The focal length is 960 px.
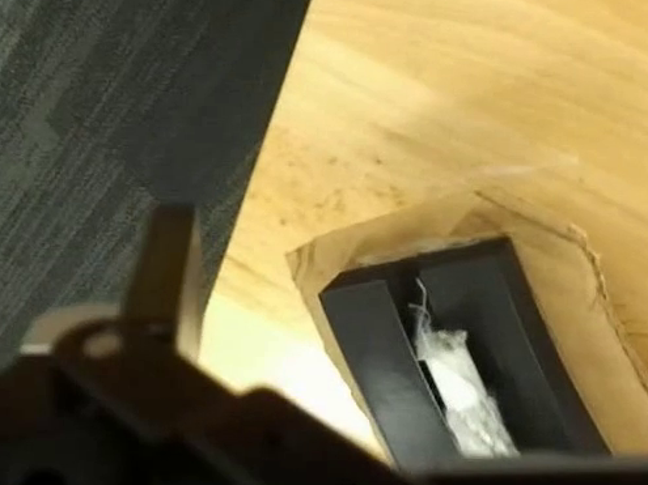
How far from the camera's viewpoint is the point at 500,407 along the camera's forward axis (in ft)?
0.986

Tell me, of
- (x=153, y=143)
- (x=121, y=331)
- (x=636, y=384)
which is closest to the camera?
(x=121, y=331)

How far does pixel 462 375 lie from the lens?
294 mm

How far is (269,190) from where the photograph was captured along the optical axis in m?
0.388

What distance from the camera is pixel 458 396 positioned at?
0.296m

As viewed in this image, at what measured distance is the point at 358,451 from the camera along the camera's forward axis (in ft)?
0.289

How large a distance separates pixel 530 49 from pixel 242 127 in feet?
3.595

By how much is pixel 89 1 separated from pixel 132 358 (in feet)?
4.627

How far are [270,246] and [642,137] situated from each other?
0.154m

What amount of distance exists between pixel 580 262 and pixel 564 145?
5.5 centimetres

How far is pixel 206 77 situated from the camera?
1.392 m

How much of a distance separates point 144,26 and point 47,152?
0.303m

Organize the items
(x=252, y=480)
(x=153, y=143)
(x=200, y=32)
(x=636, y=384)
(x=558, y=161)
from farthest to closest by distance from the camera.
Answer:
(x=153, y=143) → (x=200, y=32) → (x=558, y=161) → (x=636, y=384) → (x=252, y=480)

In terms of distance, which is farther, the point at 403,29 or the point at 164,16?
the point at 164,16

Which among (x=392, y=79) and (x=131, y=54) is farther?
(x=131, y=54)

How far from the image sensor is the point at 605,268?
1.127 ft

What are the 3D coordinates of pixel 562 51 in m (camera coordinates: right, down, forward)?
(0.080, -0.064, 0.321)

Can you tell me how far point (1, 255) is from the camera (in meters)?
1.699

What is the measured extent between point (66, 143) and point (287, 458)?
1.529m

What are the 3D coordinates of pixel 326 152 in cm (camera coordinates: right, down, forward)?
(0.1, -3.5, 37.1)

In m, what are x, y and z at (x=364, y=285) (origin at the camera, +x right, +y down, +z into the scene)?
(0.013, 0.014, 0.308)

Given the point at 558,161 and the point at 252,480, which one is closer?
the point at 252,480

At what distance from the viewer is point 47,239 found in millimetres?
1641
